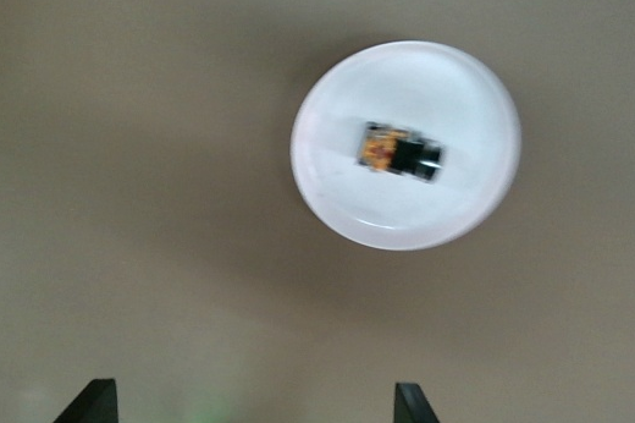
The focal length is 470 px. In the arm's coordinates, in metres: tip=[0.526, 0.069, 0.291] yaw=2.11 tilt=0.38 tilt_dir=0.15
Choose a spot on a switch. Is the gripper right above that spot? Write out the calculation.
Switch: at (398, 150)
Spot straight below the gripper: (322, 145)
Error right in the image ≈ 0.064 m
Error up in the image ≈ 0.005 m
Image right, in the arm's axes = (cos(yaw), sin(yaw)) = (cos(2.11), sin(2.11)) = (-0.513, 0.858)
Image up, in the arm's axes = (-sin(yaw), cos(yaw)) = (-0.858, -0.513)
Move = error right × image right + error up × image up = 0.064 × (-0.513, 0.858) + 0.005 × (-0.858, -0.513) = (-0.037, 0.052) m
Goal = tip + move = (0.526, 0.069) + (-0.037, 0.052) = (0.489, 0.121) m
Distance to move = √((-0.037)² + 0.052²) = 0.064 m
Lined up (within 0.02 m)? 0.064 ≥ 0.02, so no
